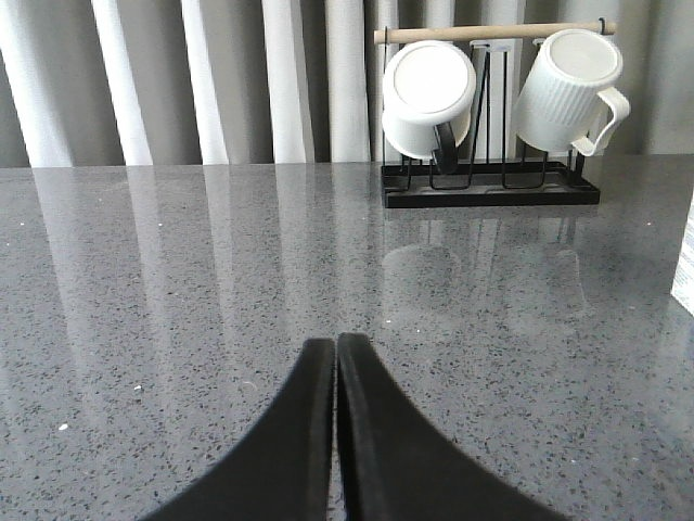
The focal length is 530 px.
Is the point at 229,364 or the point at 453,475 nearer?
the point at 453,475

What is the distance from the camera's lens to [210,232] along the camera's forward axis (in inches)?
20.68

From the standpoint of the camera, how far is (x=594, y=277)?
1.343ft

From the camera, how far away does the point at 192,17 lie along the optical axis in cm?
69.6

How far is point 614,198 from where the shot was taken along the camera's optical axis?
0.576 m

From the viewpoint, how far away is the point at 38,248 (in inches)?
19.82

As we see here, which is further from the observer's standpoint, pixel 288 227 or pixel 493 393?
pixel 288 227

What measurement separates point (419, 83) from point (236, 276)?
24.1 cm

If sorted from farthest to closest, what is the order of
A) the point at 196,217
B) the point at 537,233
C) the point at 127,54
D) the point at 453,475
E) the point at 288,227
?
1. the point at 127,54
2. the point at 196,217
3. the point at 288,227
4. the point at 537,233
5. the point at 453,475

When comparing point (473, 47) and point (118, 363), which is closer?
point (118, 363)

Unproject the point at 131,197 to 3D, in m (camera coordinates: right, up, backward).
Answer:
(-0.258, 0.047, -0.638)

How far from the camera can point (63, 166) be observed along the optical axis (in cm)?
79.1

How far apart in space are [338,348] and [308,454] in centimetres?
3.6

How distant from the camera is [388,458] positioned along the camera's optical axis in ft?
0.225

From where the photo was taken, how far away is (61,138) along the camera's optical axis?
0.774 m

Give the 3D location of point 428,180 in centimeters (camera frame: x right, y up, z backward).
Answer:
(9.8, 6.8, -64.4)

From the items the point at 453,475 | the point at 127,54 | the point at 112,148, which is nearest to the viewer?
the point at 453,475

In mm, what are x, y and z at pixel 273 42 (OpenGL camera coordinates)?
(-99, 258, -712)

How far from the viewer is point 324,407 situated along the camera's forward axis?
8.5cm

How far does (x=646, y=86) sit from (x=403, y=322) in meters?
0.591

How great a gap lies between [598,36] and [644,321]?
0.293 m

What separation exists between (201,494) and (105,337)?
1.078 feet

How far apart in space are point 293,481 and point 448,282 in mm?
353
